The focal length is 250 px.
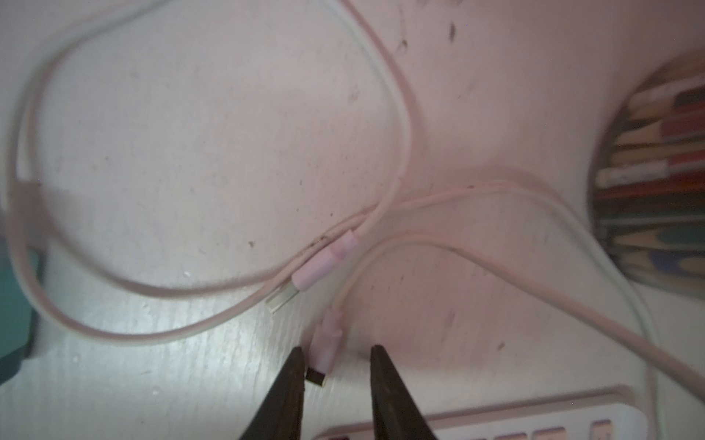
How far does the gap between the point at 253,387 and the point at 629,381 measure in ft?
0.525

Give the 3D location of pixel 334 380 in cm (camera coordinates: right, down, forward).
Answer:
(-0.2, 6.0, 9.9)

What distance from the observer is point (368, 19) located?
79mm

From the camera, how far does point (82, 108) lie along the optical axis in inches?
3.09

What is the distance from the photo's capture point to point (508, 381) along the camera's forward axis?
10.4 centimetres

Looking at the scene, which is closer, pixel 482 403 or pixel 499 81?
pixel 499 81

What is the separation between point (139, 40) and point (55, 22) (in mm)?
24

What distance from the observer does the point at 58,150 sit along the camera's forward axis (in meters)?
0.080

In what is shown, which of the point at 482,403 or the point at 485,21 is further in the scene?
the point at 482,403

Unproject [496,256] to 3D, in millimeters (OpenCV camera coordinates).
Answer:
(60, 13, 94)

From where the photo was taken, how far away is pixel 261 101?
81 millimetres

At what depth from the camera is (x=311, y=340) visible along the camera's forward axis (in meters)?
0.095

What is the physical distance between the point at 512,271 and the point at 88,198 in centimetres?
15.4

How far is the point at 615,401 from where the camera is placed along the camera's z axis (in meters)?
0.107

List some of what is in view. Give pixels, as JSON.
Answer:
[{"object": "pale charging cable", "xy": [404, 126]}]

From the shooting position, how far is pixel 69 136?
0.080 meters

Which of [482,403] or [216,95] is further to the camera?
[482,403]
